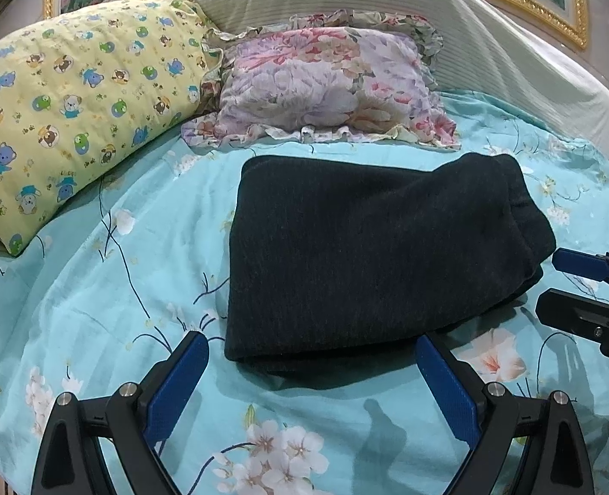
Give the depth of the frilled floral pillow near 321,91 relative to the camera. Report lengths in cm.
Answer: 35.5
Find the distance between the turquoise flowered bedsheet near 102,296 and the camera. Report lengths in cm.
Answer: 17.7
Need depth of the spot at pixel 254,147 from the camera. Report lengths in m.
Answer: 0.358
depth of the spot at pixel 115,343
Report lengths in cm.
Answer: 15.0
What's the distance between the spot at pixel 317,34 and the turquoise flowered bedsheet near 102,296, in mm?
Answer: 478
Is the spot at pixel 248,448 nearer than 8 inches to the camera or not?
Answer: yes
